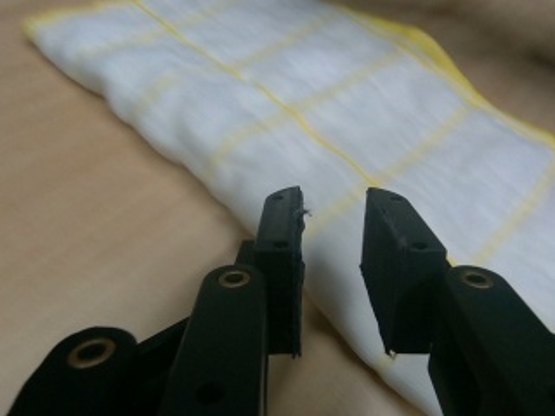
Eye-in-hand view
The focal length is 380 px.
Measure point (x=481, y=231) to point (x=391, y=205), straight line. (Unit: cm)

Approximately 7.6 centimeters.

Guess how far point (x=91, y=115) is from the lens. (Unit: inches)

Approximately 6.7 inches.

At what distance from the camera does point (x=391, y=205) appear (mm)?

Approximately 90 millimeters.

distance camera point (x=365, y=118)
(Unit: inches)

Approximately 7.0 inches.

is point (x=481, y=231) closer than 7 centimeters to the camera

Nope.

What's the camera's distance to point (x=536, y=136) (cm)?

Approximately 17.3 centimeters.

